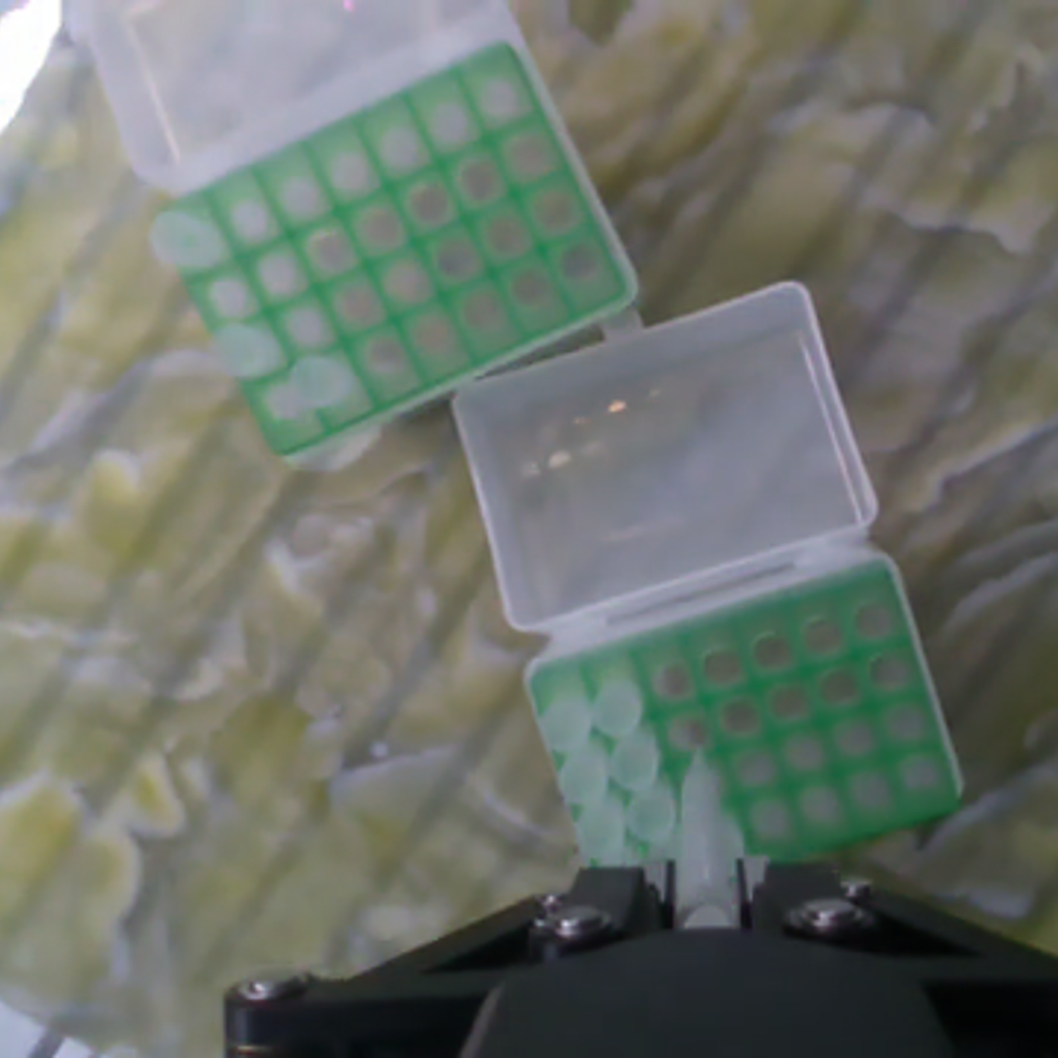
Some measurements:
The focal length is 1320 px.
The length of the grid near x=389, y=260 is about 121 mm.
